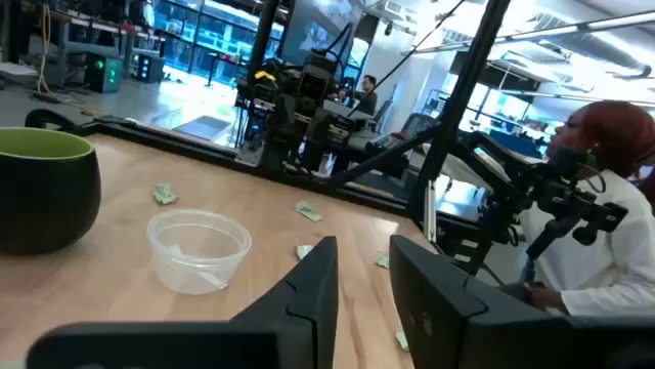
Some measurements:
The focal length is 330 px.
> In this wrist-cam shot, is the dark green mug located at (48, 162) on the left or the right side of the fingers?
left
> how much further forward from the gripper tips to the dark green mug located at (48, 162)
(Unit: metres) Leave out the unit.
0.181
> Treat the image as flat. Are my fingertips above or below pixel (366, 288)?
above
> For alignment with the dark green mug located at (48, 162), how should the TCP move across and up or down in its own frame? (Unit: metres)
left: 0.258 / down: 0.022
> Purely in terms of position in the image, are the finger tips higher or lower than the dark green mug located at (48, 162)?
lower
